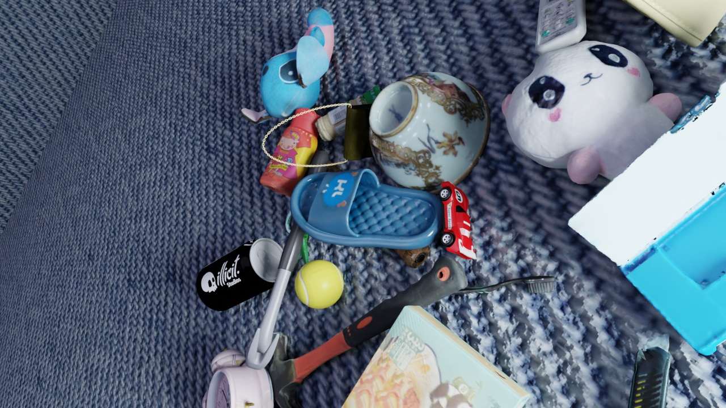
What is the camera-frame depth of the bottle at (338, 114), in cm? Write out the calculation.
Edge pixels: (315, 125), (380, 90)
True size across the view ≈ 10.8 cm
Size in pixels = sqrt((380 - 315)^2 + (125 - 90)^2) = 74 px
Focal length ≈ 520 px
Depth = focal length * true size / size in pixels = 520 * 10.8 / 74 = 75.9 cm
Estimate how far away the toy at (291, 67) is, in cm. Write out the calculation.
Edge pixels: (319, 8), (261, 122)
True size across the view ≈ 21.3 cm
Size in pixels = sqrt((319 - 261)^2 + (122 - 8)^2) = 128 px
Depth = focal length * true size / size in pixels = 520 * 21.3 / 128 = 86.5 cm
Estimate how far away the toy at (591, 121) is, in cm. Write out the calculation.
Edge pixels: (532, 160), (637, 55)
True size across the view ≈ 13.4 cm
Size in pixels = sqrt((637 - 532)^2 + (160 - 55)^2) = 148 px
Depth = focal length * true size / size in pixels = 520 * 13.4 / 148 = 47.1 cm
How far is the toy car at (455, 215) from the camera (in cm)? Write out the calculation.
Edge pixels: (448, 181), (459, 255)
True size across the view ≈ 8.4 cm
Size in pixels = sqrt((459 - 448)^2 + (255 - 181)^2) = 75 px
Depth = focal length * true size / size in pixels = 520 * 8.4 / 75 = 58.2 cm
